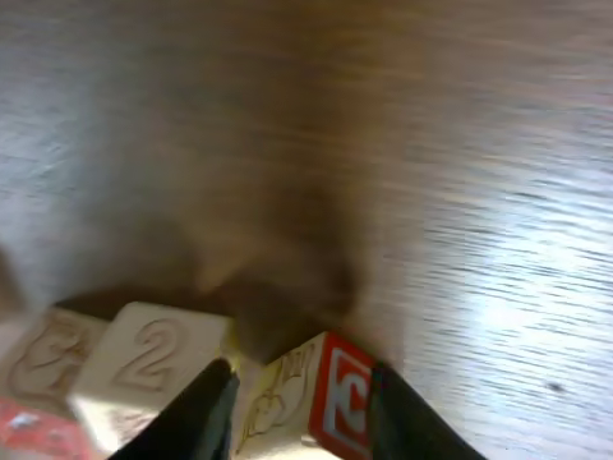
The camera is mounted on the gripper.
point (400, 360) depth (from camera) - 111 mm
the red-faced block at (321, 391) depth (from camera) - 90 mm
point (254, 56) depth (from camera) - 70 mm
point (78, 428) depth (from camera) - 101 mm
